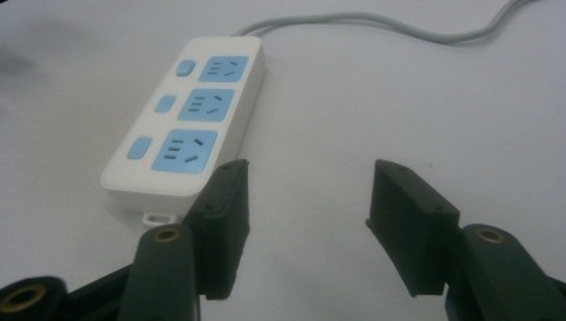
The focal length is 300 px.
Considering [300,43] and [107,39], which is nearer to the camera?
[300,43]

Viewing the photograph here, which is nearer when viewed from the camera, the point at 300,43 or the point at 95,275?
the point at 95,275

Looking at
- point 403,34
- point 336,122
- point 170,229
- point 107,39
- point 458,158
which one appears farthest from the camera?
point 107,39

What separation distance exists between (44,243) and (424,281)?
0.223m

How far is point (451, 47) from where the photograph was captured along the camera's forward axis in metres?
0.272

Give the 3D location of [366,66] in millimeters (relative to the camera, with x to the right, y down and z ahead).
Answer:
(75, -84, 267)

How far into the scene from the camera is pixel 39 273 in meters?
0.178

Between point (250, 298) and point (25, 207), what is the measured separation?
17.8 centimetres

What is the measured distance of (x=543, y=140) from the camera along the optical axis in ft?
0.652

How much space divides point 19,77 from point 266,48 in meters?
0.268

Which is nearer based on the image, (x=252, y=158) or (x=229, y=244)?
(x=229, y=244)

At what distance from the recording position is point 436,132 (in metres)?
0.213

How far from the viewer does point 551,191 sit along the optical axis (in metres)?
0.176

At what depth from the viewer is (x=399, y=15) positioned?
0.314 m

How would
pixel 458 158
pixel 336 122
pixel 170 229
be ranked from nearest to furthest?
pixel 170 229 → pixel 458 158 → pixel 336 122

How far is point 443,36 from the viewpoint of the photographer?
275 mm

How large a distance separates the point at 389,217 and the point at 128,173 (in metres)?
0.157

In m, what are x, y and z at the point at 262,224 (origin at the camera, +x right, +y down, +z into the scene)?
(-0.012, 0.039, 0.183)

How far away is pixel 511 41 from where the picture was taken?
0.267 meters

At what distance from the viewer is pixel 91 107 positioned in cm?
27.5

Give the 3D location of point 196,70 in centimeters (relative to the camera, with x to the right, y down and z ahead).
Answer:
(-6.9, -7.2, 24.0)

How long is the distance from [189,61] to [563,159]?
276mm

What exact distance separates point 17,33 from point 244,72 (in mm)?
362
